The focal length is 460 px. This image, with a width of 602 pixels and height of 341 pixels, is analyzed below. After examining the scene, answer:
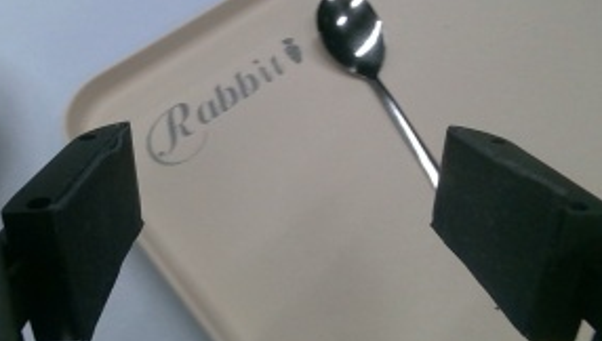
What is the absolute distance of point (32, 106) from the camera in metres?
0.226

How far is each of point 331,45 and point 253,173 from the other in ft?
0.277

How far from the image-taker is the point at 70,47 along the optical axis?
0.821 ft

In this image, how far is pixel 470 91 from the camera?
0.757ft

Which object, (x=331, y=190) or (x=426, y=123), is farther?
(x=426, y=123)

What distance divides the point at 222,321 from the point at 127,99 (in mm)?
124

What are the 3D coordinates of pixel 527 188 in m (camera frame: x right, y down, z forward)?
(0.040, 0.003, 0.085)

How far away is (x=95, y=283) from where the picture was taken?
0.265 ft

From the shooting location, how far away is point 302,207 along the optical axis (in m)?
0.195

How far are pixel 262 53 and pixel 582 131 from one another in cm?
15.7

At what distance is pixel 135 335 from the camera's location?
0.545ft

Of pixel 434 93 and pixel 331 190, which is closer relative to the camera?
pixel 331 190

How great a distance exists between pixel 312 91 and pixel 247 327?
0.389ft

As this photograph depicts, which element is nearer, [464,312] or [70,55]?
[464,312]

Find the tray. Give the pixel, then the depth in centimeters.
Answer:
(253,262), 18.1 centimeters

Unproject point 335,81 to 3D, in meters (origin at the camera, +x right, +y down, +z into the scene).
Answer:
(0.017, -0.046, 0.234)

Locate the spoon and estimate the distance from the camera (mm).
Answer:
[369,62], 235 mm

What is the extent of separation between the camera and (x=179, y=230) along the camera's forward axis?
188 mm

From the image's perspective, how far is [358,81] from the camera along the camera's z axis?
0.234 m
